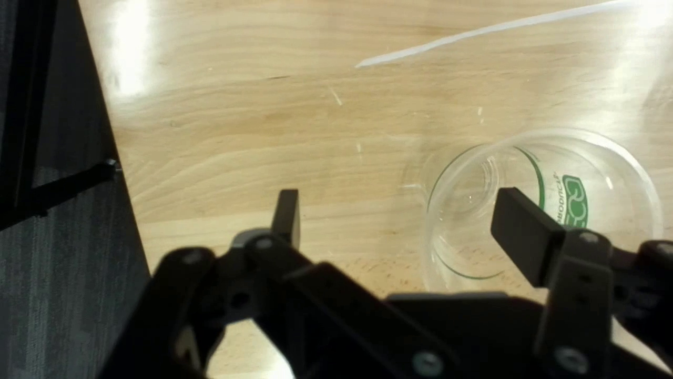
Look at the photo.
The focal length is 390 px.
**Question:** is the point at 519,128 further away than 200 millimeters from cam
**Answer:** yes

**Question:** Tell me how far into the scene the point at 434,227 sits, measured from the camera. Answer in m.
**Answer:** 0.268

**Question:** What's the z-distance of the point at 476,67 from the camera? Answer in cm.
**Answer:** 24.8

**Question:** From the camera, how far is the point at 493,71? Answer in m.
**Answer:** 0.249

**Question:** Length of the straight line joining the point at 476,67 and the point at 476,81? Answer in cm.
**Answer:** 0.9

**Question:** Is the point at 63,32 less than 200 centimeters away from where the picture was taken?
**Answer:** yes

